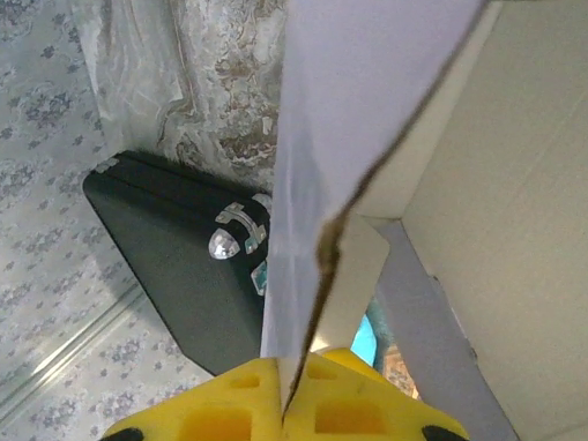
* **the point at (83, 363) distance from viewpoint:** 72.9 cm
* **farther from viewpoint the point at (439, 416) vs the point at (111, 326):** the point at (111, 326)
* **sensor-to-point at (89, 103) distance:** 47.3 cm
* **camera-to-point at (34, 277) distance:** 57.0 cm
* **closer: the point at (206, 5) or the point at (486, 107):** the point at (486, 107)
